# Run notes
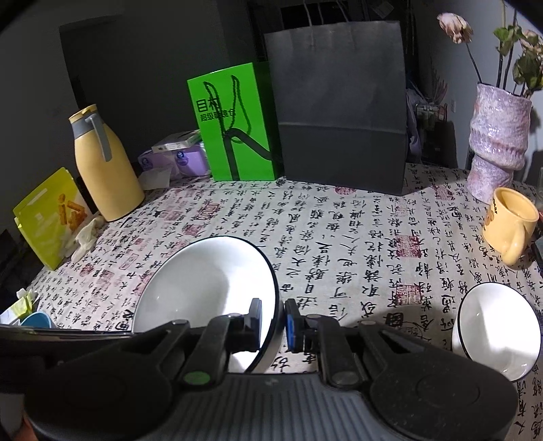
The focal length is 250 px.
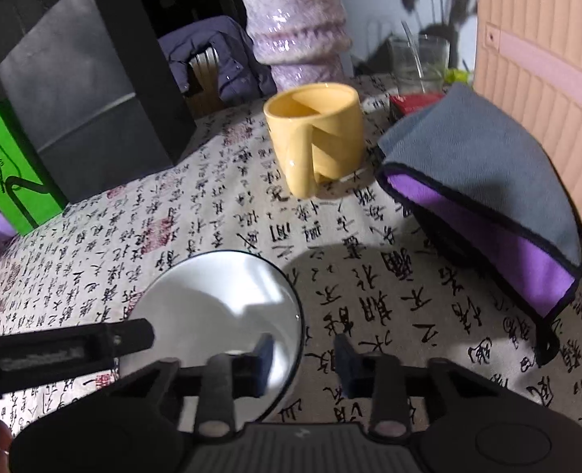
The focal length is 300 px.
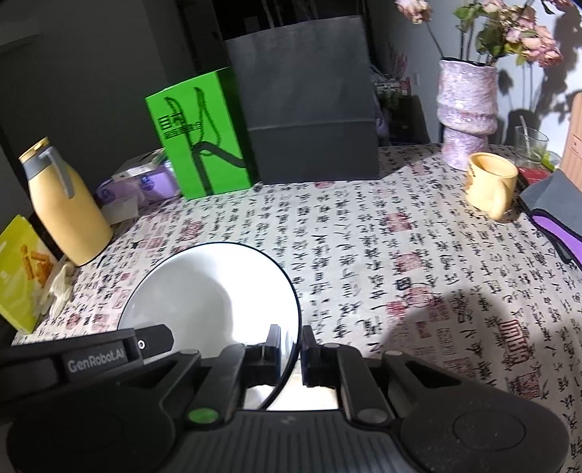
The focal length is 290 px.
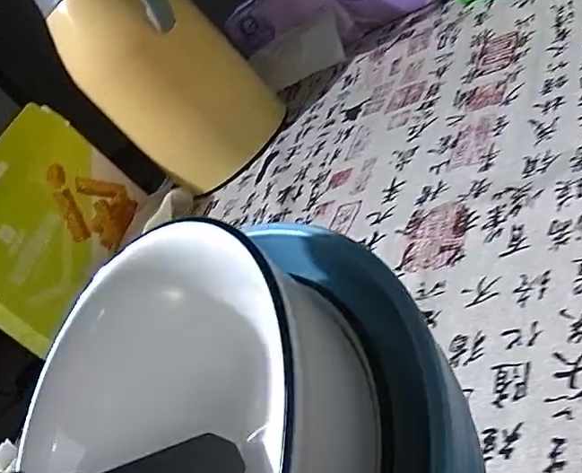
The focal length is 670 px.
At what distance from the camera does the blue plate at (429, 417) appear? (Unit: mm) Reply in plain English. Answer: That's 106 millimetres.
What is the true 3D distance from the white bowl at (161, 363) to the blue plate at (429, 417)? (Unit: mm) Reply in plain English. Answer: Roughly 88 millimetres in a straight line.
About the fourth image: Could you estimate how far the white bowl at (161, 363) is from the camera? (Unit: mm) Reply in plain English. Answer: 173 millimetres or so.
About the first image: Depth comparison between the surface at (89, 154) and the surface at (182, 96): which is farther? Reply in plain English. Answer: Probably the surface at (182, 96).
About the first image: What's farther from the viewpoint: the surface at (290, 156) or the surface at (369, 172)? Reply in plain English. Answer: The surface at (290, 156) is farther.
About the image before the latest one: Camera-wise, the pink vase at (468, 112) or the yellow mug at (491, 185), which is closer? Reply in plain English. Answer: The yellow mug is in front.
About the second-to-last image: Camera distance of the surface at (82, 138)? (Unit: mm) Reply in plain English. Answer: It's roughly 2465 millimetres from the lens.
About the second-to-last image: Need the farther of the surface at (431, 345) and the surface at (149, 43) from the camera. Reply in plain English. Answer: The farther one is the surface at (149, 43).
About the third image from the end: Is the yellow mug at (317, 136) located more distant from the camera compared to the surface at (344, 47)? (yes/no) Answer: no
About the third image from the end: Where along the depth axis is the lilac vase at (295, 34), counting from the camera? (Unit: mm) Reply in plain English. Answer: Looks like 317 millimetres.
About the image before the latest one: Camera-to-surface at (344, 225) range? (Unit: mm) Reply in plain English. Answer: It's roughly 478 millimetres from the lens.
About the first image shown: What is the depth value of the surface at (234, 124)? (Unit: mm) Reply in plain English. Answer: Close to 512 millimetres.
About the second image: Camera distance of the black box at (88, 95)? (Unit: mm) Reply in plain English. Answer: I'd estimate 322 millimetres.
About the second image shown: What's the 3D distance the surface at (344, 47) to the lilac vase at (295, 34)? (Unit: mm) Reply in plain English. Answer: About 72 millimetres.
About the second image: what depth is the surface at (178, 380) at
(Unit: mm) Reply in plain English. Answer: I'd say 76 millimetres.
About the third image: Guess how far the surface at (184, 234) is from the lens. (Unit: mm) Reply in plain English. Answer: I'd say 560 millimetres.
